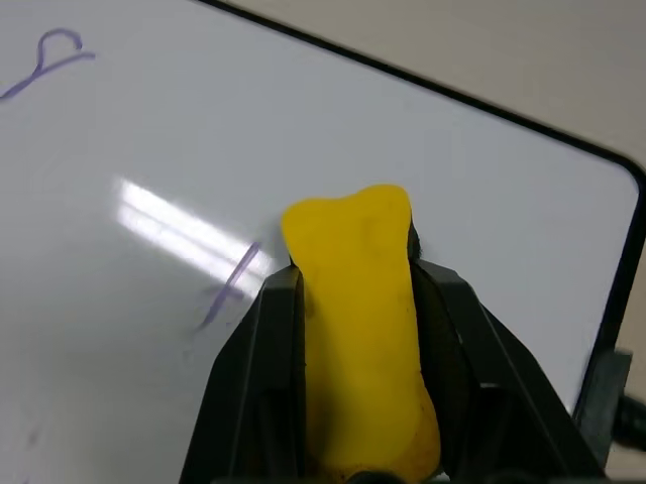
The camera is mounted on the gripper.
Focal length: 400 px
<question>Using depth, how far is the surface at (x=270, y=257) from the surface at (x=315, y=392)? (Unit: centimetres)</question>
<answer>5.8 cm</answer>
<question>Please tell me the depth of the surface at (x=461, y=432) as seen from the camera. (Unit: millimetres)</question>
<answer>66 mm</answer>
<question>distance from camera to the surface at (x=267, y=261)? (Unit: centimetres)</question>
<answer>13.1 cm</answer>
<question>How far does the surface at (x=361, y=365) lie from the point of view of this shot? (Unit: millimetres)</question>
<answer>83 mm</answer>
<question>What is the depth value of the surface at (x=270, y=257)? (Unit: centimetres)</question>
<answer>13.1 cm</answer>
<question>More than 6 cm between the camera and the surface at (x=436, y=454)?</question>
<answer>yes</answer>
